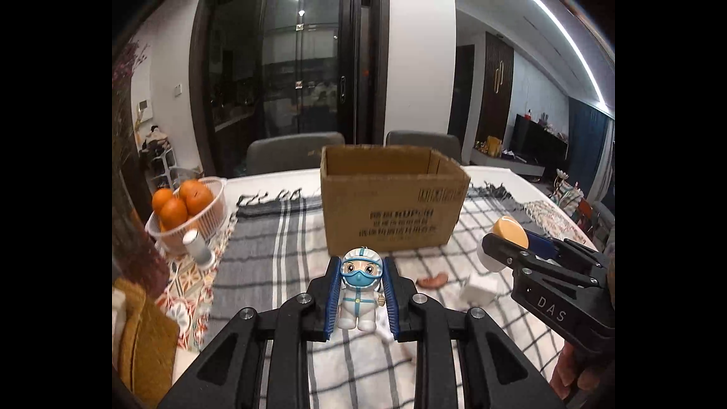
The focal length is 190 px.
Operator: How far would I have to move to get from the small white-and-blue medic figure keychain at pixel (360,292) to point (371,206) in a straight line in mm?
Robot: 183
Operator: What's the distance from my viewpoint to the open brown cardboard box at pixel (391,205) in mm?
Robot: 278
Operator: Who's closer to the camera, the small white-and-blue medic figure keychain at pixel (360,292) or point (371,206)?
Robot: small white-and-blue medic figure keychain at pixel (360,292)
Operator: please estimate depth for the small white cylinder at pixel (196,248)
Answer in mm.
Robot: 256
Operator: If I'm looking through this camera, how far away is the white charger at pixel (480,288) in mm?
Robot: 232
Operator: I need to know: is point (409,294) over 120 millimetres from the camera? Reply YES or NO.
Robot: NO
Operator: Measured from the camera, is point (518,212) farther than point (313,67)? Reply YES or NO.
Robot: NO
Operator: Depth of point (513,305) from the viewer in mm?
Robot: 233
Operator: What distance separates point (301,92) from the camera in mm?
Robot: 1212
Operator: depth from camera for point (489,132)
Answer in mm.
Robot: 2304
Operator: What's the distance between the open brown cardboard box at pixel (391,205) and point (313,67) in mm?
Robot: 1421
